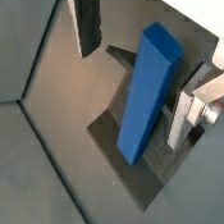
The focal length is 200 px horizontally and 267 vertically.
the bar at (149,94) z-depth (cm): 18
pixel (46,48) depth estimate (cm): 38
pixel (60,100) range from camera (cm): 37
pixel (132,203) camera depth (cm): 30
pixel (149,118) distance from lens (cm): 20
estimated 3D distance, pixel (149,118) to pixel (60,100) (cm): 22
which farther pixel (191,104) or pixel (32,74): pixel (32,74)
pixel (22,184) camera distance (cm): 37
